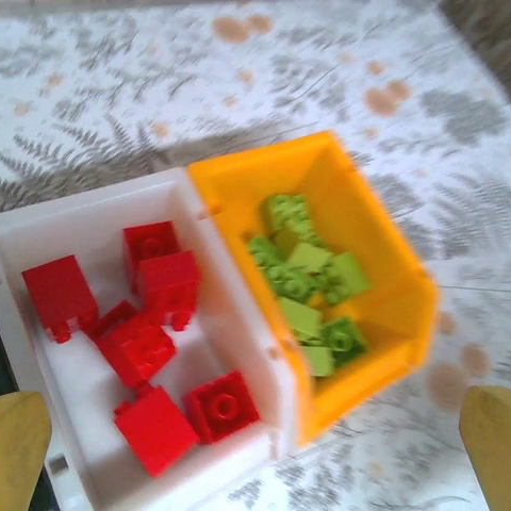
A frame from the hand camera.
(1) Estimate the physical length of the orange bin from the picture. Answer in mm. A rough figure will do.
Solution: 180
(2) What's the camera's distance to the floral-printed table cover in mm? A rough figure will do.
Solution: 327
